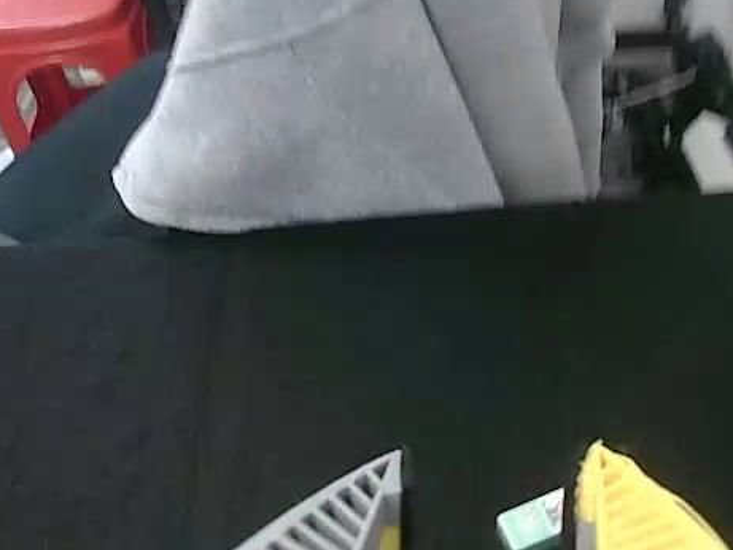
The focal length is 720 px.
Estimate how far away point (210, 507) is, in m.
0.30
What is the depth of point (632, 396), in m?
0.33
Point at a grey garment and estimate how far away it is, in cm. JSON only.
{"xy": [372, 51], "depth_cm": 33.2}
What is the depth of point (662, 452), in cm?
31.2
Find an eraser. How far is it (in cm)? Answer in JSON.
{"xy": [530, 526], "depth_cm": 28.8}
